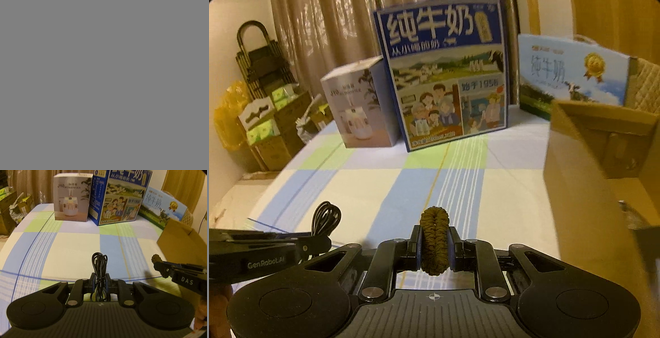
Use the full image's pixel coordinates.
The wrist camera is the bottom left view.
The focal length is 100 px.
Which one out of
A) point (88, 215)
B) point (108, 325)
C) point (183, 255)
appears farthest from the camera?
point (88, 215)

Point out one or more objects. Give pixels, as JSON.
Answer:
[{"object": "coiled black cable", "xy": [99, 265]}]

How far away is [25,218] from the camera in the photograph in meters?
0.33

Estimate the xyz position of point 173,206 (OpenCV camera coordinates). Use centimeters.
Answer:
(37.1, -23.0, 34.8)

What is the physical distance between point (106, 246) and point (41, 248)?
0.19 m

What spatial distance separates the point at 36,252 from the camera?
22.8 centimetres

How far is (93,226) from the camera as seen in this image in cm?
35.3

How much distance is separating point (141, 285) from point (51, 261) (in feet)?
0.70

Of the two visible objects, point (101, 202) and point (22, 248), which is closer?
point (22, 248)

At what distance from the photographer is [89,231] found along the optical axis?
0.33 m

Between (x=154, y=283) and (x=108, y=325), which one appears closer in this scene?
(x=108, y=325)

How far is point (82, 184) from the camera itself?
251mm

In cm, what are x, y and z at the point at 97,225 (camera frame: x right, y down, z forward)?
(-1.4, -9.9, 35.6)

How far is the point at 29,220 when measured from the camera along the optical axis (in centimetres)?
32.2

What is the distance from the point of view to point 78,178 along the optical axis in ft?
0.77

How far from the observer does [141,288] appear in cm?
7.9

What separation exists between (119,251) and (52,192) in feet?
4.42

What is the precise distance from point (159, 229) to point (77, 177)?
1.557ft
